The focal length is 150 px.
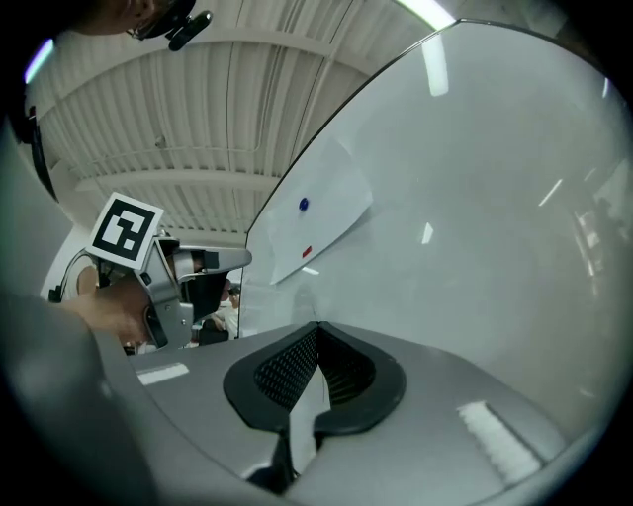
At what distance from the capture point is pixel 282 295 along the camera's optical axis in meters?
0.321

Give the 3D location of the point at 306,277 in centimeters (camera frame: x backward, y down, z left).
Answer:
(-26.3, 5.0, 2.0)

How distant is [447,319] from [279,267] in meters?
0.335

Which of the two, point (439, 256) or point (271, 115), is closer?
point (439, 256)

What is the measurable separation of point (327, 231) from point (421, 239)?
5.59 inches

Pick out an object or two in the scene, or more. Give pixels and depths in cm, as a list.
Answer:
- paper (316,223): 27.0 cm

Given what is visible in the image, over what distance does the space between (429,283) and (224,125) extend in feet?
6.302

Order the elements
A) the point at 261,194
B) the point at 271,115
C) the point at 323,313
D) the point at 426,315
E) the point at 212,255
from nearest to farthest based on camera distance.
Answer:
the point at 426,315 → the point at 212,255 → the point at 323,313 → the point at 271,115 → the point at 261,194

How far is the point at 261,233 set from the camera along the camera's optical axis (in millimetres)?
561

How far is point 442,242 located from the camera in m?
0.109

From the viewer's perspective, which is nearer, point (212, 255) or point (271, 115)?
point (212, 255)

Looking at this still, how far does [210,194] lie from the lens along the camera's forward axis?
187.0cm

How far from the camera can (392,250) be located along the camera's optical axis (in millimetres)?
148

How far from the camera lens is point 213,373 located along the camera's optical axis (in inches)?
1.71

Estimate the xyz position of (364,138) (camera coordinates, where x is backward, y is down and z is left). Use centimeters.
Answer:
(-21.3, -18.8, -8.0)

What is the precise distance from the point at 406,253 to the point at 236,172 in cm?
209.9

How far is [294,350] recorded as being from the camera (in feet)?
0.247

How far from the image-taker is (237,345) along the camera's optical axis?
67mm
